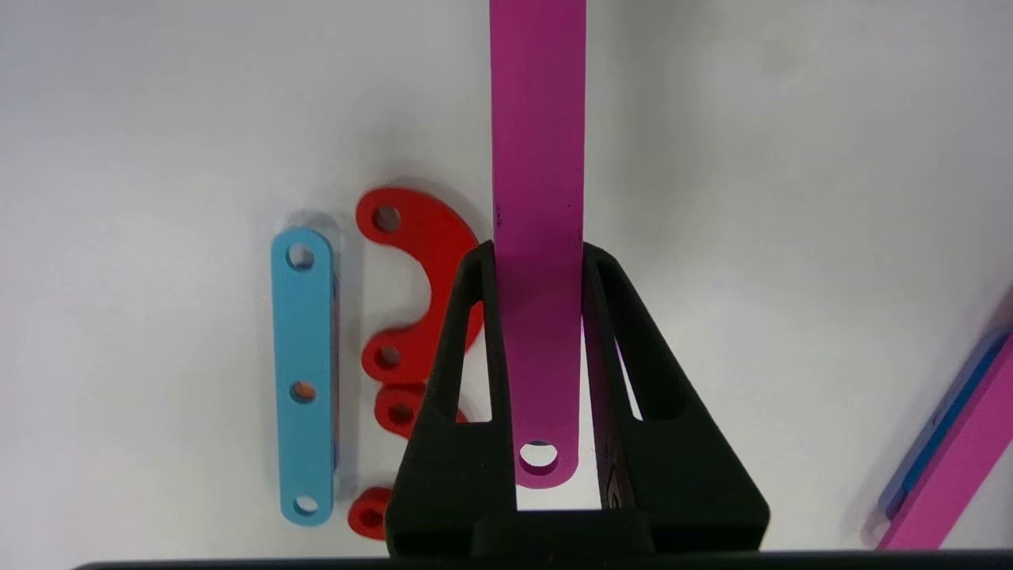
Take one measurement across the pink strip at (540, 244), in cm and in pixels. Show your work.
Physical size: about 2.0 cm
Edge pixels: (495, 244), (582, 244)
Size in the image = 582 - 495 = 87 px
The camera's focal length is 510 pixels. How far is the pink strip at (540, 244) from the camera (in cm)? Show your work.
Depth = focal length * physical size / size in the image = 510 * 2.0 / 87 = 11.7 cm
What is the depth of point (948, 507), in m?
0.194
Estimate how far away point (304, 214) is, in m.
0.178
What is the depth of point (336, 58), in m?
0.165
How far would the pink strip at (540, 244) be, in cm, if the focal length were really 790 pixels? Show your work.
Depth = focal length * physical size / size in the image = 790 * 2.0 / 87 = 18.2 cm
